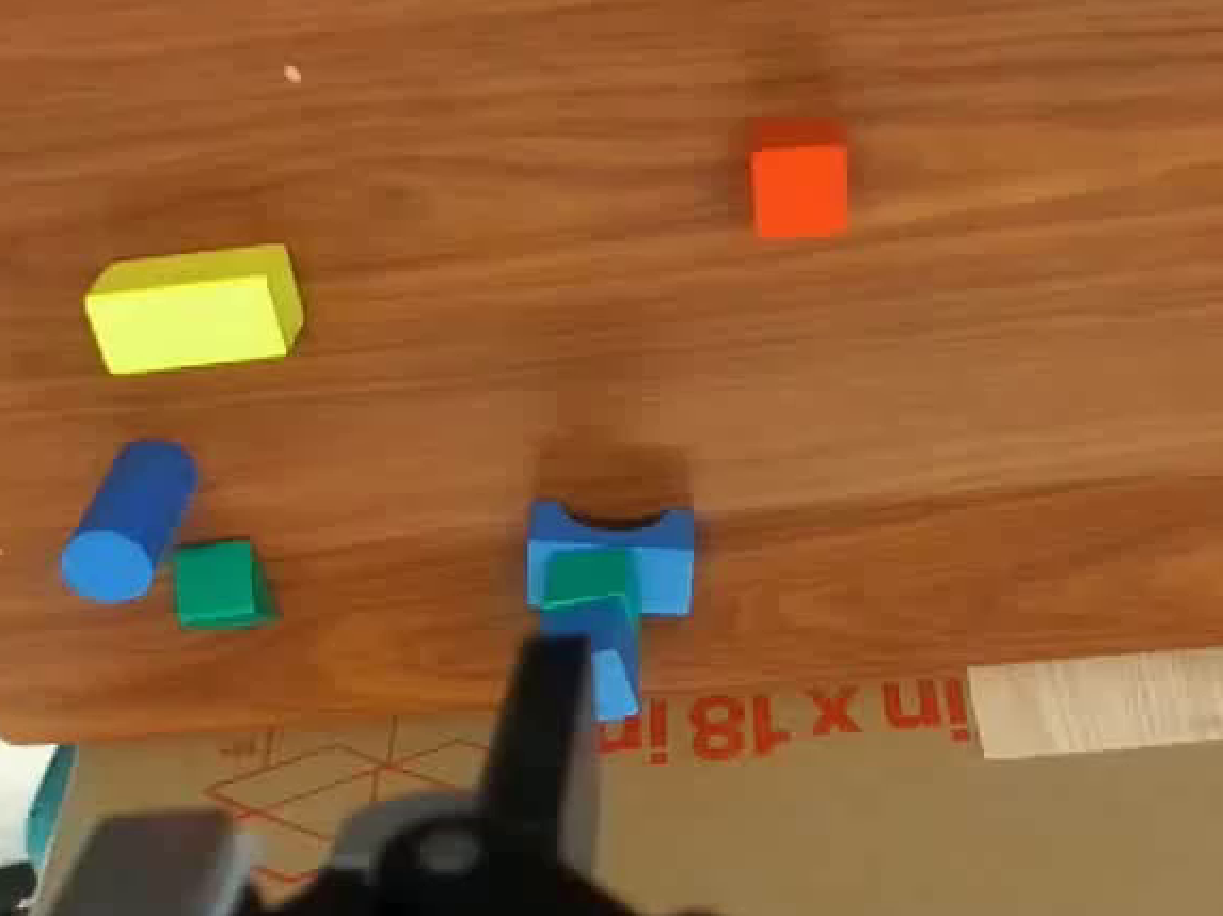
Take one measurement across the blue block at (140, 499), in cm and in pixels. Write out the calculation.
Actual size: about 6.3 cm
Edge pixels: (91, 598), (168, 443)
Size in pixels = sqrt((168 - 91)^2 + (598 - 443)^2) = 173 px
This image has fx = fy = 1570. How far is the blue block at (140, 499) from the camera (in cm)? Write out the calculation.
Depth = focal length * actual size / size in pixels = 1570 * 6.3 / 173 = 57.2 cm
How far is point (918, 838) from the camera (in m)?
0.608
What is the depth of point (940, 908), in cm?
58.7
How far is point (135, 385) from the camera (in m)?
0.555
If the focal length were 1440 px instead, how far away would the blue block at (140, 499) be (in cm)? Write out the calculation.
Depth = focal length * actual size / size in pixels = 1440 * 6.3 / 173 = 52.4 cm
